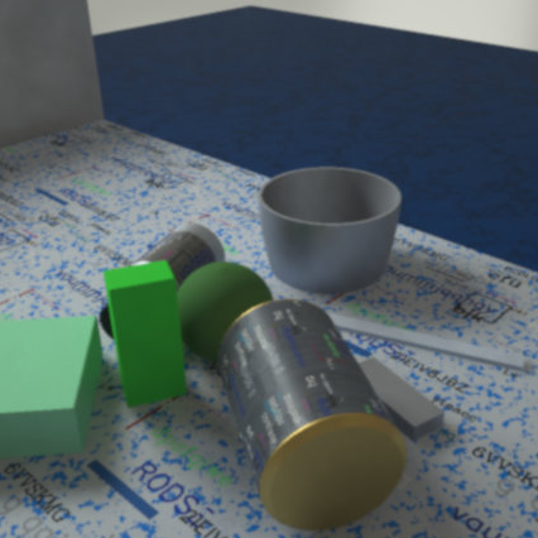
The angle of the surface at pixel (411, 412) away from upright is 89°.
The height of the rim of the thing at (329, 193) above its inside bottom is 6.1 centimetres.
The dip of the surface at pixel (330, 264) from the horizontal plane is 82°.
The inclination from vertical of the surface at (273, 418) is 46°.
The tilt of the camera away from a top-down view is 60°.
